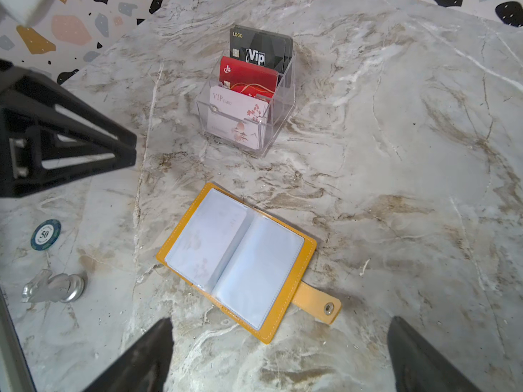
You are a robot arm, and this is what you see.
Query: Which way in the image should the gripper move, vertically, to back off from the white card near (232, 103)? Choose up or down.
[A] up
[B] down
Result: B
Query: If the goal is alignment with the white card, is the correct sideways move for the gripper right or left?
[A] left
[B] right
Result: A
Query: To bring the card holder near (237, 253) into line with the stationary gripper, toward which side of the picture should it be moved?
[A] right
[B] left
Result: A
